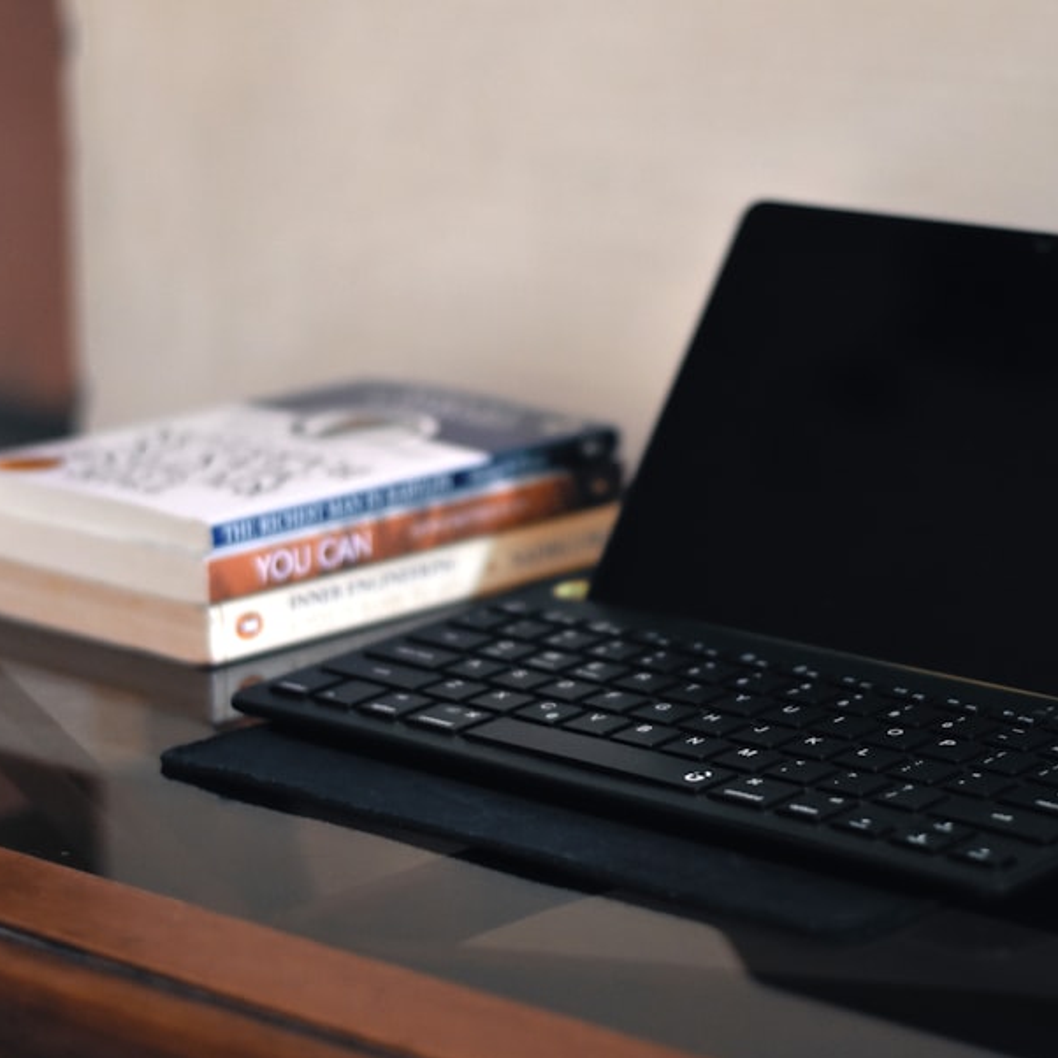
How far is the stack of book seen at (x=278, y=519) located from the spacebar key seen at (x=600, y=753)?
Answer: 19.1cm
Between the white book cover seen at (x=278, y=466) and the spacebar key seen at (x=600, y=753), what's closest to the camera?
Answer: the spacebar key
